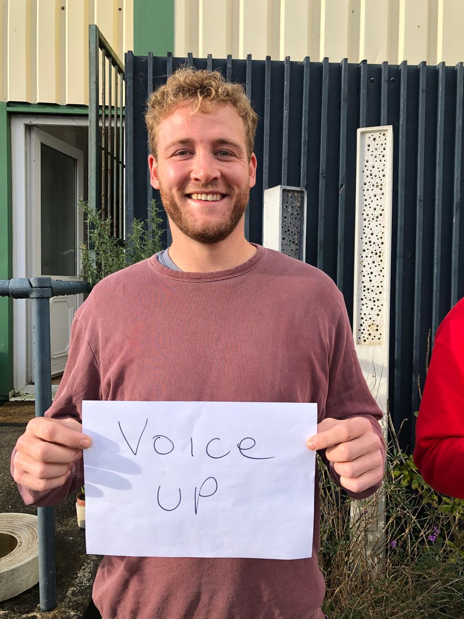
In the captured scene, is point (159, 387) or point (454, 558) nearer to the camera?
point (159, 387)

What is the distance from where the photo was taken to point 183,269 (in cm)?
124

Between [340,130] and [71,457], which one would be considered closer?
[71,457]

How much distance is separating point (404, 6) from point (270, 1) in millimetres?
1348

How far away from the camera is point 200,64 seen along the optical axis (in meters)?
3.60

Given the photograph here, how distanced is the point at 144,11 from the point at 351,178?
2798 millimetres

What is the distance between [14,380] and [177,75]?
4835mm

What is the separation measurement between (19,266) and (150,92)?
278 centimetres

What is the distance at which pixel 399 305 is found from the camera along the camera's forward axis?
372 cm

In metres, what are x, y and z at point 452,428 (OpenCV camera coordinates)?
(0.66, 0.36, 1.38)

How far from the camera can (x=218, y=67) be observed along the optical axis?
3617 millimetres

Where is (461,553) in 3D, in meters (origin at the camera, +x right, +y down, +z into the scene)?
(1.36, 1.44, 2.72)

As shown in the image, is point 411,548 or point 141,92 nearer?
point 411,548

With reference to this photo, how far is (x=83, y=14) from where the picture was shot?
4887mm

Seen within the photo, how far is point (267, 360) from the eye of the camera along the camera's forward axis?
1121 millimetres

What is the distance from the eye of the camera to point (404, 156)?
3.72 metres

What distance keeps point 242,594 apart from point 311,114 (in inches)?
138

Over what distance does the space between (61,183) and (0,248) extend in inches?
51.4

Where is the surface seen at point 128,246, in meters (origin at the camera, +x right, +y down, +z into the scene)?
(-0.78, -0.47, 3.45)

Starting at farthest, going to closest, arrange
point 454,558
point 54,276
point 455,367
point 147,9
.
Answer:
point 54,276 > point 147,9 > point 454,558 > point 455,367

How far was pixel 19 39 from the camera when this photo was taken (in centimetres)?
493

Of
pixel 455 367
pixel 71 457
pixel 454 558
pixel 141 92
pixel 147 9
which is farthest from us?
pixel 147 9

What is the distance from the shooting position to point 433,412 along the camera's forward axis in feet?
4.63
